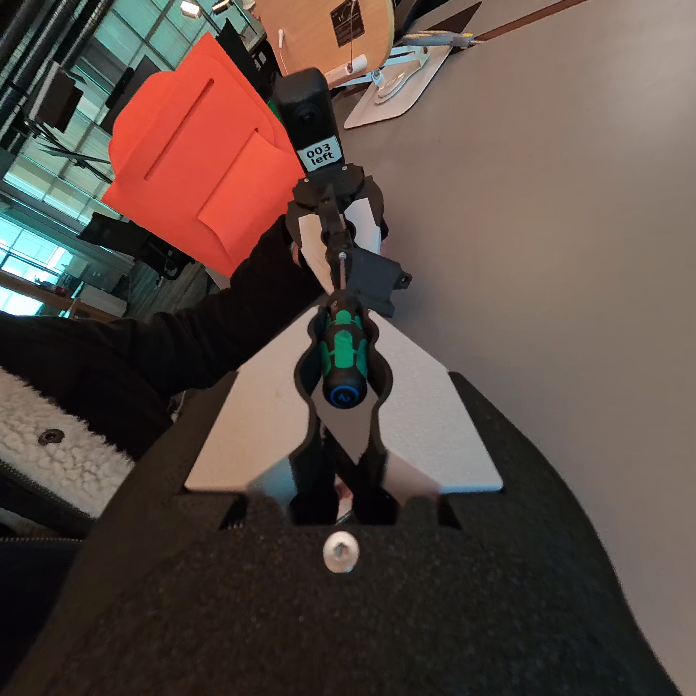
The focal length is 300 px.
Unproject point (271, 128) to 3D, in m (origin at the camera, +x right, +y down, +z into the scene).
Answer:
(-0.138, -0.396, 0.536)

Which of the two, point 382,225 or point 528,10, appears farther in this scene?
point 528,10

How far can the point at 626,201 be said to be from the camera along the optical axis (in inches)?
9.25

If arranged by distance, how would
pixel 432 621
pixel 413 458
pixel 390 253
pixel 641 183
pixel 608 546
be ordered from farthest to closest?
pixel 390 253 > pixel 641 183 > pixel 608 546 > pixel 413 458 > pixel 432 621

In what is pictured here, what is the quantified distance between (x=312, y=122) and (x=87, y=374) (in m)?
0.331

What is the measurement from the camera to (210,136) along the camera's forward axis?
1.622 feet

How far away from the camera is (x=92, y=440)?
234 millimetres

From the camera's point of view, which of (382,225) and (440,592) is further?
(382,225)

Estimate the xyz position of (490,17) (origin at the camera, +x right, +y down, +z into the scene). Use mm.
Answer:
(227, -527, 475)

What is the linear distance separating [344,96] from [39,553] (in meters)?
0.989

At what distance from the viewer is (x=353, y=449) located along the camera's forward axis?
0.302 metres

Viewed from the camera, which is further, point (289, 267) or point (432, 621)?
point (289, 267)

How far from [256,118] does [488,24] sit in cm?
39.9

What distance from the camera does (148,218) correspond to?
0.502 meters

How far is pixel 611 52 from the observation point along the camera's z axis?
30.1cm

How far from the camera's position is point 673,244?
20.5 centimetres

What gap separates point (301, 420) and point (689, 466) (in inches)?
8.45

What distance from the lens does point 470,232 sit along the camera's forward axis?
0.322 meters

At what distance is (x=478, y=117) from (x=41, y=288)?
550.9cm

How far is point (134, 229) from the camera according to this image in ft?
7.578

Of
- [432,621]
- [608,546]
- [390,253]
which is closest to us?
[432,621]

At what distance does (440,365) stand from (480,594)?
6.1cm

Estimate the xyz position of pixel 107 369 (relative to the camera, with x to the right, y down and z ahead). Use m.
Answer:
(-0.270, 0.023, 0.338)
